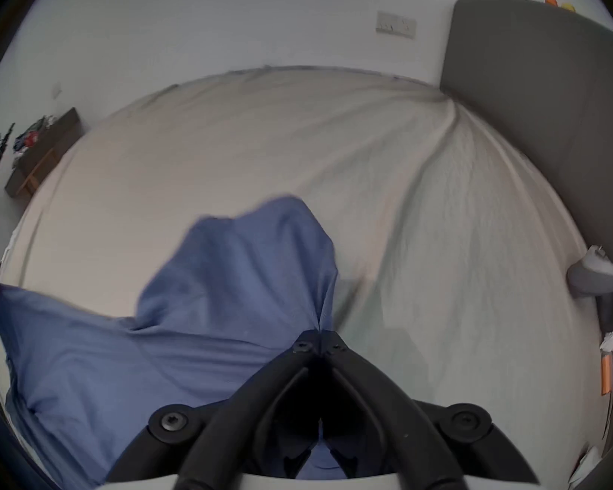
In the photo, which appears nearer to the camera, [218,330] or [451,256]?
[218,330]

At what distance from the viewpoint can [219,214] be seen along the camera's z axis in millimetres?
223

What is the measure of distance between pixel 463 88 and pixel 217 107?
0.871 m

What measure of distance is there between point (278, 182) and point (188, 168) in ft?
0.509

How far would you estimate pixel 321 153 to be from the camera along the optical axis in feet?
0.912

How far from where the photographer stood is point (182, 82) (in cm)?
71.9

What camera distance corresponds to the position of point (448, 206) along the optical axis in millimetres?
223

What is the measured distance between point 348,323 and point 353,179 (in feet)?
0.551

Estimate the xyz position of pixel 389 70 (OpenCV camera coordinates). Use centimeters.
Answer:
(35.8, -78.7, 68.8)

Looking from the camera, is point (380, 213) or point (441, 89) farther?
point (441, 89)

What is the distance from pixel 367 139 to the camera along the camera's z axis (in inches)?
11.79

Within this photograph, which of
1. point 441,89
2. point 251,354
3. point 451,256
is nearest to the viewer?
point 251,354

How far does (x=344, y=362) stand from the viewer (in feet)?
0.248

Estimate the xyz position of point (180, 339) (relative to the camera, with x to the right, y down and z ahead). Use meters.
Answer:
(-0.105, 0.078, 0.145)

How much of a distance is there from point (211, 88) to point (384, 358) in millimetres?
842

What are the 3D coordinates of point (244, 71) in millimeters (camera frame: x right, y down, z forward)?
(-274, -723, 671)

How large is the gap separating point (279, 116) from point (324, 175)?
207mm

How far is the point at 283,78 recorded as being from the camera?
55.1cm

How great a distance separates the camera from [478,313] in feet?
0.494

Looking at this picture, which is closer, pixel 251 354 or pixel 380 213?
pixel 251 354

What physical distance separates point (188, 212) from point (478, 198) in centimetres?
38.8

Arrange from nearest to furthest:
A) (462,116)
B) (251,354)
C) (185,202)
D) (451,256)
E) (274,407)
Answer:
(274,407) → (251,354) → (451,256) → (185,202) → (462,116)

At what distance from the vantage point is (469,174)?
0.262 metres
